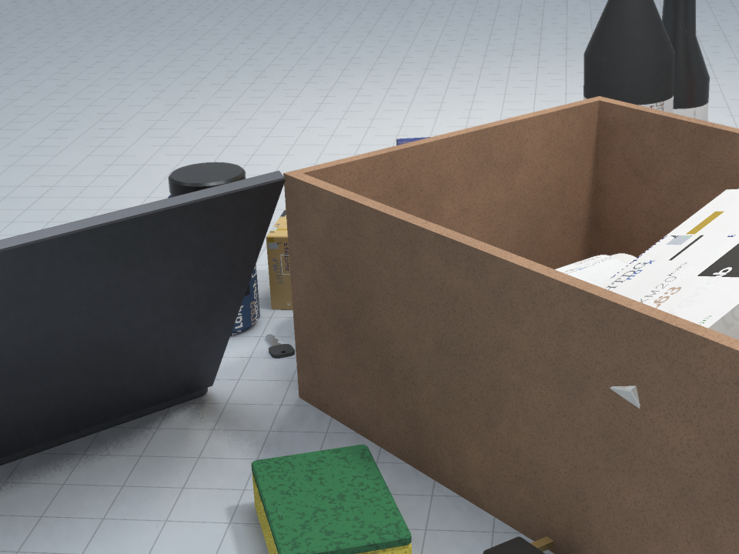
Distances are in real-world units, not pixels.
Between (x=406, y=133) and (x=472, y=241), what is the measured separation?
0.881 meters

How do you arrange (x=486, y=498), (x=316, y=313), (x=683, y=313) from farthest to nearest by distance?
(x=316, y=313) → (x=486, y=498) → (x=683, y=313)

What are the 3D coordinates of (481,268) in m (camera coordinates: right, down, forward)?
(0.064, -0.005, 0.778)

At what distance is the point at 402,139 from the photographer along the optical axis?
51.57 inches

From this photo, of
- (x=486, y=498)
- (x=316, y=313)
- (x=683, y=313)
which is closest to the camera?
(x=683, y=313)

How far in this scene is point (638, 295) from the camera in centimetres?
80.9

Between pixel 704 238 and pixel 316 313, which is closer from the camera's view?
pixel 704 238

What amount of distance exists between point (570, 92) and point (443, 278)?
3.452ft

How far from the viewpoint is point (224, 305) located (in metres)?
0.923

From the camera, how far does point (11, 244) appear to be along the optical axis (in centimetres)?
74.9

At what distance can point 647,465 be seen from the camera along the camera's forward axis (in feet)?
2.314

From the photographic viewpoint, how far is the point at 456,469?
0.850 meters

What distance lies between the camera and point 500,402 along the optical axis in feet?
2.608

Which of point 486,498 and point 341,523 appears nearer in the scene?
point 341,523

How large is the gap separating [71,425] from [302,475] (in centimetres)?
19.8

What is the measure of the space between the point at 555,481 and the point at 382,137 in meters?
0.923

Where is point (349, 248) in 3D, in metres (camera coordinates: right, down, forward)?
(-0.013, -0.018, 0.888)

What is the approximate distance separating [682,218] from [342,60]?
1095mm

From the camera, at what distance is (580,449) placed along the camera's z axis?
74.7 centimetres

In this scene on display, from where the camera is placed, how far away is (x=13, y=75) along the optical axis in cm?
206.7

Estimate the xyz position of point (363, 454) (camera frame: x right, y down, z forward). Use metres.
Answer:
(-0.004, 0.109, 0.842)

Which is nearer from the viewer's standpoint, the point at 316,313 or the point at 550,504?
the point at 550,504

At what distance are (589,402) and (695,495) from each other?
0.078 metres
